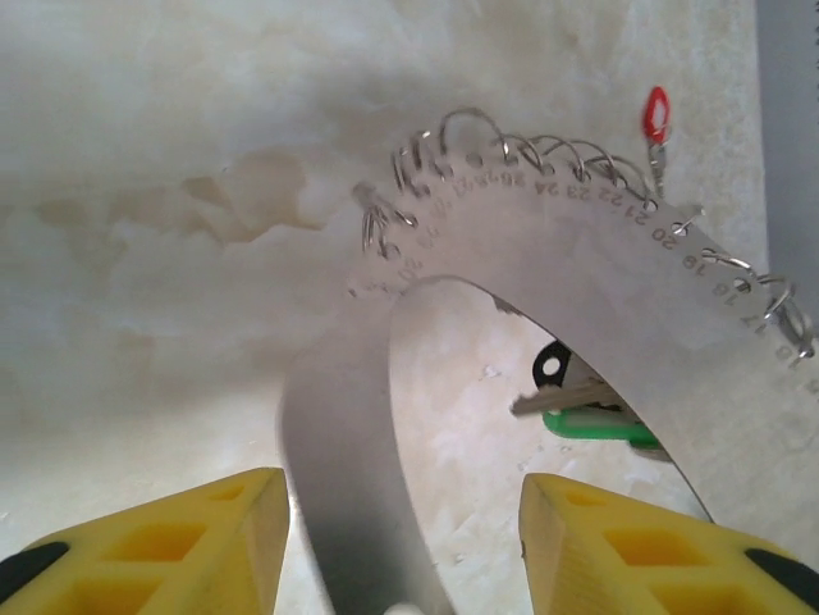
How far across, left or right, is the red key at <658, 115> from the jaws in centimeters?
Right: 17.7 centimetres
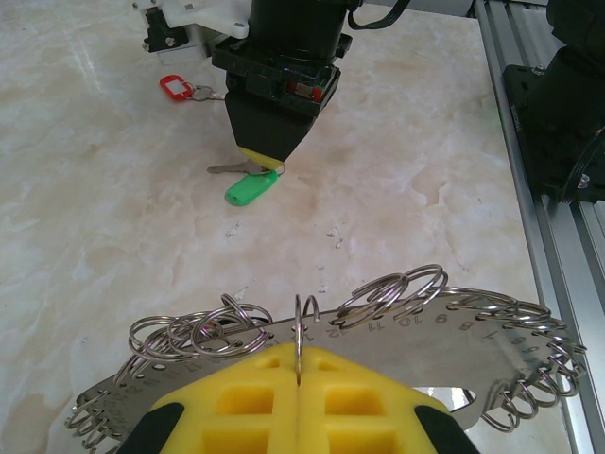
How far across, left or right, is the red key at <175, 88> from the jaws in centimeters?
Left: 12.5 centimetres
